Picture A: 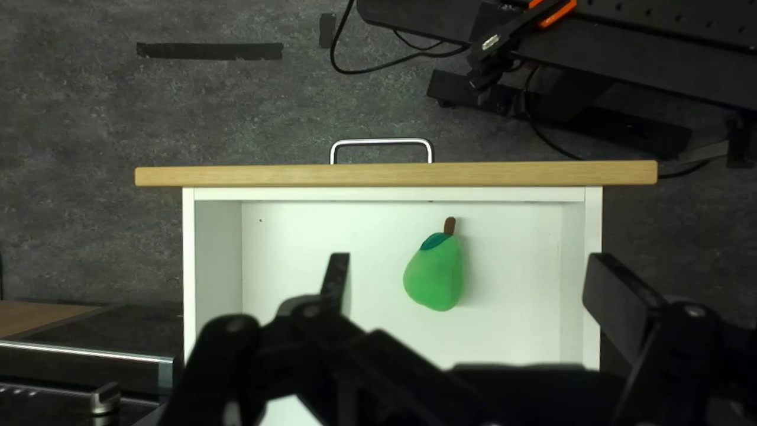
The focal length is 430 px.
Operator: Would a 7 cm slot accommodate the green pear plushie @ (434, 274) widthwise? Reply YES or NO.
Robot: YES
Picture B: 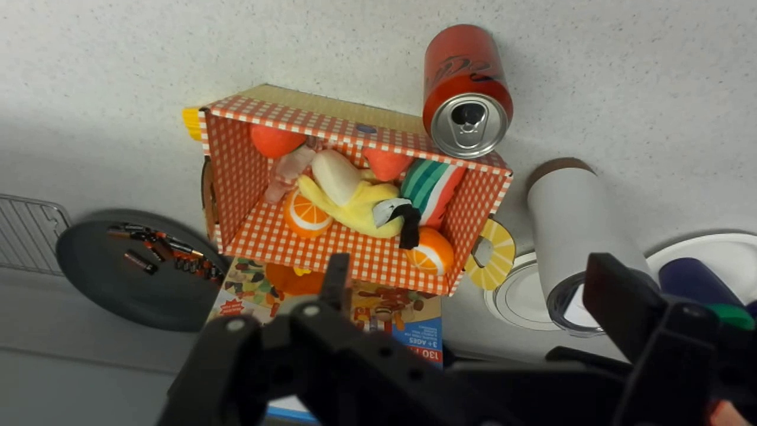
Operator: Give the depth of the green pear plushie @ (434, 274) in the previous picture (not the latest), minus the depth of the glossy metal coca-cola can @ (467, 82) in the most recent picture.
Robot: 10.7 cm
